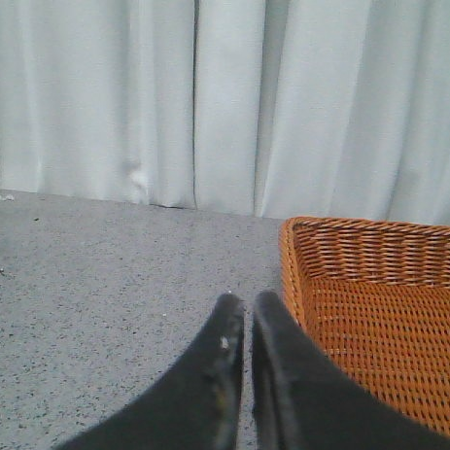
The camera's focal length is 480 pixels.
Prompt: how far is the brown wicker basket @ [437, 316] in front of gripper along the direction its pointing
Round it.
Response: Estimated 28 cm.

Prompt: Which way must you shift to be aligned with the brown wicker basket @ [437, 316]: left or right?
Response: Confirmed: right.

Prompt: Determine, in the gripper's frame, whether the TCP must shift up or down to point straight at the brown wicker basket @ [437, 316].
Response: Shift down.

